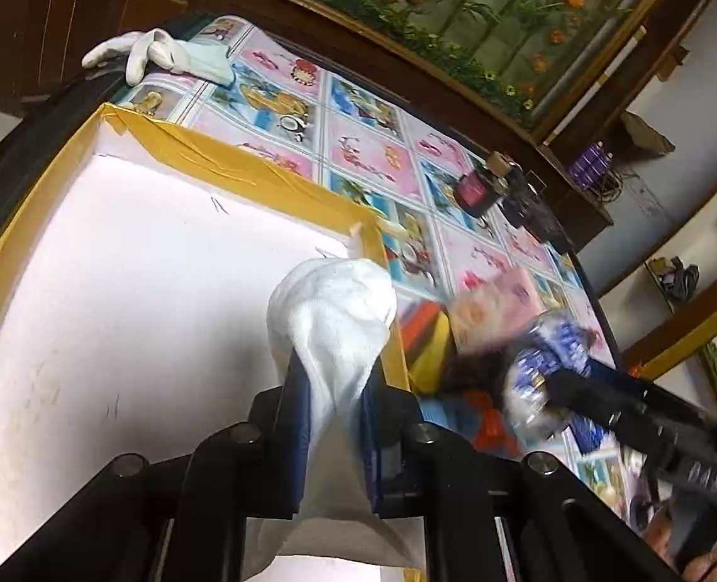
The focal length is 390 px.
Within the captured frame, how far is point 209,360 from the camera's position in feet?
0.660

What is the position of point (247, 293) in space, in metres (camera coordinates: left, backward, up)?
(0.069, -0.237, -0.002)

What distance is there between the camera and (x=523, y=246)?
0.585 meters

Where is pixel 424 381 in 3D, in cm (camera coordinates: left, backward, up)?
(-4.8, -27.7, -6.7)

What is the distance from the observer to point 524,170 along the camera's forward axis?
1521mm

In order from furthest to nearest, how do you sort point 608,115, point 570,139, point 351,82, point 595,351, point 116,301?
point 570,139, point 608,115, point 351,82, point 595,351, point 116,301

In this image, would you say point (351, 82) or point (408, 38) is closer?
point (351, 82)

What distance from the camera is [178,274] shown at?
0.217 m

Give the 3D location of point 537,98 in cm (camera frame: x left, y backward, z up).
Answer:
(-76.0, -134.8, 77.6)

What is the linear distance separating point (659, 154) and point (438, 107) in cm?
118.1

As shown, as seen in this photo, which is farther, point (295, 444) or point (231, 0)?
point (231, 0)

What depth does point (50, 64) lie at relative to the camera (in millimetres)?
885

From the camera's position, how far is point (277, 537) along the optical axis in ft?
0.294

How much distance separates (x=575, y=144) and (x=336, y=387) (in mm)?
1817

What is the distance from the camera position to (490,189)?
500 mm

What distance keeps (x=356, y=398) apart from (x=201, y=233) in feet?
0.609

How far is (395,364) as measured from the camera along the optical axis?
24.0 cm

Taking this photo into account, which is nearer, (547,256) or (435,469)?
(435,469)

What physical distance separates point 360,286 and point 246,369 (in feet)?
0.386

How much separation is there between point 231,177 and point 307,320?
188 mm

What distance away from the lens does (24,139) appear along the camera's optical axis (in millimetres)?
198

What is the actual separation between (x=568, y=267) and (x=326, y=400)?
694 millimetres

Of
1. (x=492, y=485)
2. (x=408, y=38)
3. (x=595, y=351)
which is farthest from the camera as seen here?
(x=408, y=38)
